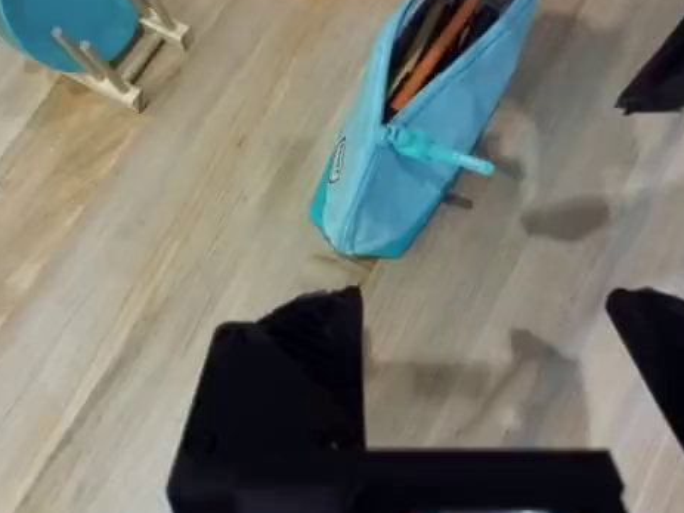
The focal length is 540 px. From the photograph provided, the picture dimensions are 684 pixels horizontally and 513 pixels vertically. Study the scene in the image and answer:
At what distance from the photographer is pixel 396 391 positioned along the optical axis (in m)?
0.38

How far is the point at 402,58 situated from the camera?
396mm

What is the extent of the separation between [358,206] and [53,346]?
25.8 cm

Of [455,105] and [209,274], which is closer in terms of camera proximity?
[455,105]

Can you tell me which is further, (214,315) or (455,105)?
(214,315)

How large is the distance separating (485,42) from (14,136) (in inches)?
15.25

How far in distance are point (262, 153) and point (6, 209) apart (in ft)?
0.69

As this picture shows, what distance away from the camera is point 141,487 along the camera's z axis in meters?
0.38

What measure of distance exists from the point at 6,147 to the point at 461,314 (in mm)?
396

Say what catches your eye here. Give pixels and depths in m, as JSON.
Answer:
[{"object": "wooden stand", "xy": [108, 73], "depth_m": 0.421}]

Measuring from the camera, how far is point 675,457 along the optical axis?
1.144 ft

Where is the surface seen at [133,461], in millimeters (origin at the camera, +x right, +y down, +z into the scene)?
(-147, 145, 386)

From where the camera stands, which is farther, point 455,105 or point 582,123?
point 582,123

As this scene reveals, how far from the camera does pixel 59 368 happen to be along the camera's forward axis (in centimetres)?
40.8

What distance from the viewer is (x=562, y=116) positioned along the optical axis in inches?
16.47

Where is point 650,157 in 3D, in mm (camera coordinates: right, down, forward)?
(236, -76, 402)

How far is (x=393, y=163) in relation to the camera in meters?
0.34

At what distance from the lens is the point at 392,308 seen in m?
0.39
